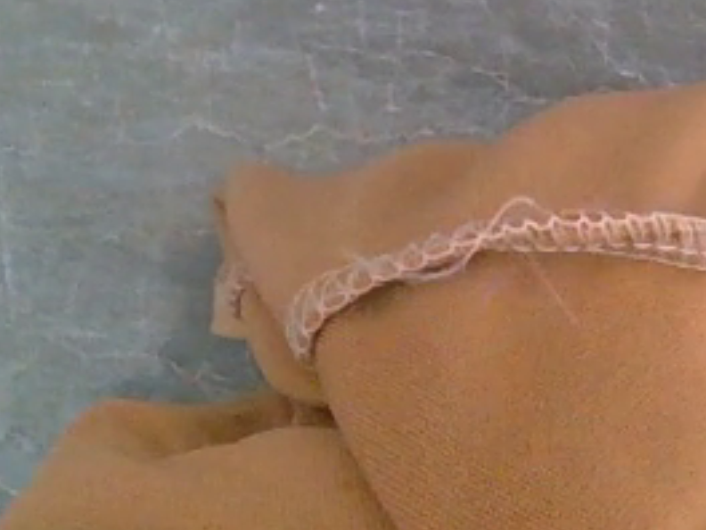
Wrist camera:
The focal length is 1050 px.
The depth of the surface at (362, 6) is 24.1 centimeters.
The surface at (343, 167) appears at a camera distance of 24.1 centimeters.
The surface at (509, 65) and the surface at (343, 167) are 4.6 centimeters apart.
